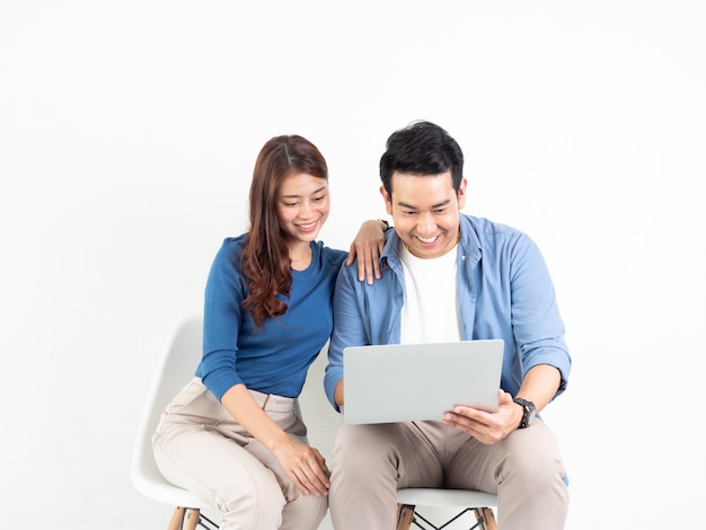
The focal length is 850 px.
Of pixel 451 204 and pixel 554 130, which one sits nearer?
pixel 451 204

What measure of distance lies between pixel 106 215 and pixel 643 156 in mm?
1750

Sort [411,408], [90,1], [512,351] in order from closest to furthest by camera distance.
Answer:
1. [411,408]
2. [512,351]
3. [90,1]

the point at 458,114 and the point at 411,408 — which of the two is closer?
the point at 411,408

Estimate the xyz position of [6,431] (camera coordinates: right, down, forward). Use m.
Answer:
(-1.16, 0.55, 2.83)

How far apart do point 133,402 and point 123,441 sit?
14cm

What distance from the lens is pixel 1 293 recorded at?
2.77m

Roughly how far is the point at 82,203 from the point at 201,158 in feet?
1.37

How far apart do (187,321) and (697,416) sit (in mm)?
1710

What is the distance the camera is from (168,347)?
2.42m

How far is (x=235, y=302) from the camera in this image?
213cm

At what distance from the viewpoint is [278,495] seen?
1.94 m

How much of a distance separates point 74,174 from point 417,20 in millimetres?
1210

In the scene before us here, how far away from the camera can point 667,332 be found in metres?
2.80

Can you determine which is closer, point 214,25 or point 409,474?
point 409,474

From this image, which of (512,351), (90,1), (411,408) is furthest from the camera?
(90,1)

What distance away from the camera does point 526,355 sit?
83.0 inches

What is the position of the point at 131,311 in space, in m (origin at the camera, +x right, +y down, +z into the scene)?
(-0.73, 0.15, 2.80)

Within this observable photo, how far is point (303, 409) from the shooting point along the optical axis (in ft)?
9.05

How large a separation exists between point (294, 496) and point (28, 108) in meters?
1.56

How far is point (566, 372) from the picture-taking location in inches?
82.0

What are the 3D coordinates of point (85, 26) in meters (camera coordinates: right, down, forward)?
(-0.85, -0.76, 2.71)

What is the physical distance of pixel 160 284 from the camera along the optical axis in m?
2.79
